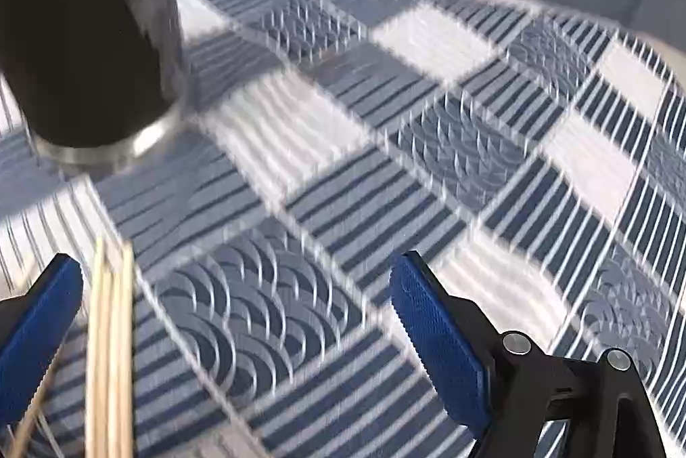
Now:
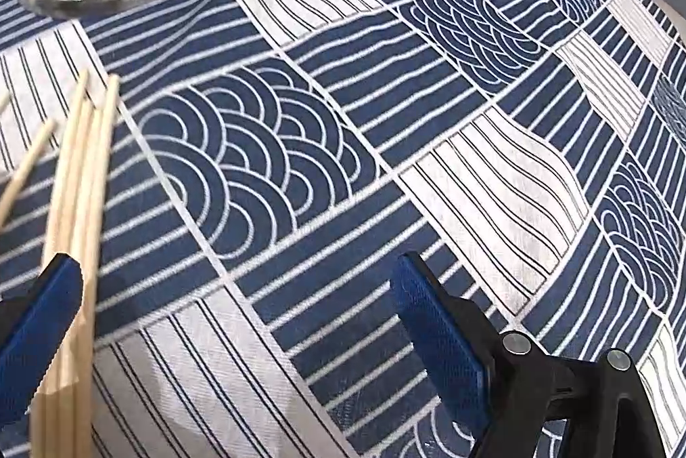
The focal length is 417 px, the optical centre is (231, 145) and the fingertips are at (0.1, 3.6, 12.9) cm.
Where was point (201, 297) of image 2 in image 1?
[219, 435]
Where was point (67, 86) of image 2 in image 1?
[87, 252]
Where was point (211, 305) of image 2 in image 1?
[227, 441]
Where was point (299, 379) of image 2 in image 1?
out of view
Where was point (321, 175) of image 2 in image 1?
[312, 327]
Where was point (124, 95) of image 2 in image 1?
[138, 262]
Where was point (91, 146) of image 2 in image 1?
[115, 311]
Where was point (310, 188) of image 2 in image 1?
[304, 339]
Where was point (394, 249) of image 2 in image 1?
[376, 383]
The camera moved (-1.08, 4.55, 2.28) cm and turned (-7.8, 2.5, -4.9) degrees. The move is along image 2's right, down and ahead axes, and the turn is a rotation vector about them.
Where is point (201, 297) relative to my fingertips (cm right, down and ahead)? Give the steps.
Match in image 1: (219, 435)
Lens distortion: too large to triangulate
Depth by eye ≈ 12.6 cm
Right of the camera ≈ -0.9 cm
Down from the camera ≈ 4.8 cm
Offset = (right, down, depth) − fingertips = (-0.9, 4.8, 12.6) − (0.1, 3.6, 12.9) = (-1.0, 1.2, -0.3) cm
Between the fingers? maybe
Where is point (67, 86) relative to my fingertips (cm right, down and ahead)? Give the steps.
Match in image 1: (87, 252)
Lens distortion: too large to triangulate
Depth by eye ≈ 17.4 cm
Right of the camera ≈ -7.3 cm
Down from the camera ≈ -2.6 cm
Offset = (right, down, depth) − fingertips = (-7.3, -2.6, 17.4) − (0.1, 3.6, 12.9) = (-7.4, -6.2, 4.5) cm
Between the fingers? no
